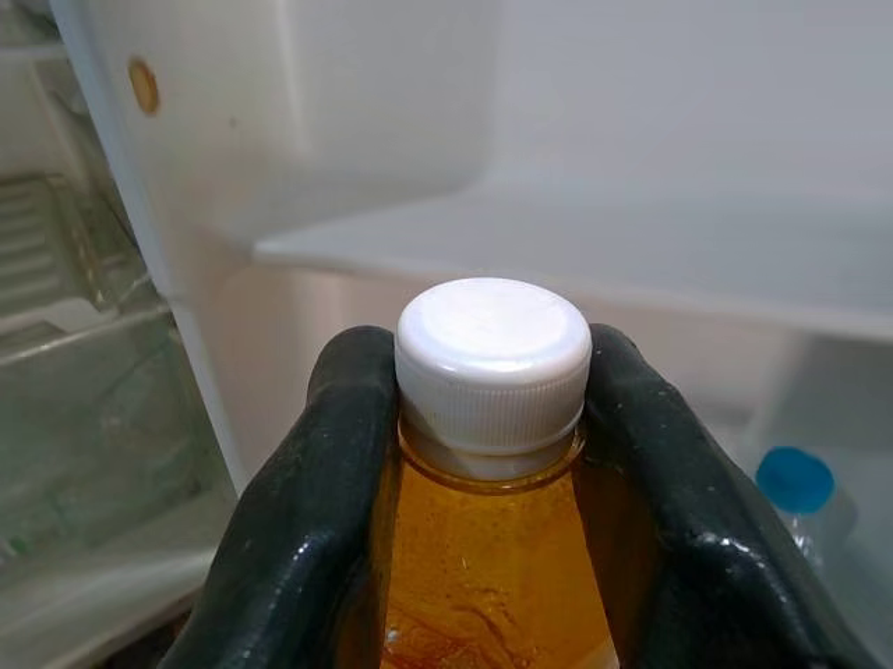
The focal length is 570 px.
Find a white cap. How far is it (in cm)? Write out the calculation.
Location: (494, 356)
Edges: (396, 357), (586, 376)
Apparent span = √((586 − 396)² + (376 − 357)²) = 191 px
True span ≈ 2.6 cm
Depth = focal length × true span / apparent span = 570 × 2.6 / 191 = 7.8 cm
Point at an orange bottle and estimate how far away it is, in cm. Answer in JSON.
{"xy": [489, 586], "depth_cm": 8.7}
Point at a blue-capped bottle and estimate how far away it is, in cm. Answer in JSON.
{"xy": [796, 481], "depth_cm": 23.0}
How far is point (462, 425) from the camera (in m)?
0.073
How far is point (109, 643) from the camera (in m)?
0.444
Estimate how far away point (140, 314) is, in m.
0.409
